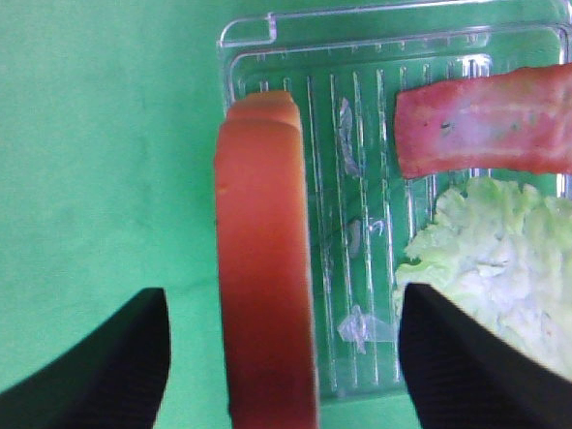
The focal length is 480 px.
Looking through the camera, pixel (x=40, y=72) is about 8.3 inches away.
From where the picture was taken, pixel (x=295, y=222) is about 4.0 inches away.
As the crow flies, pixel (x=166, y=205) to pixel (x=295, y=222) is 5.5 inches.
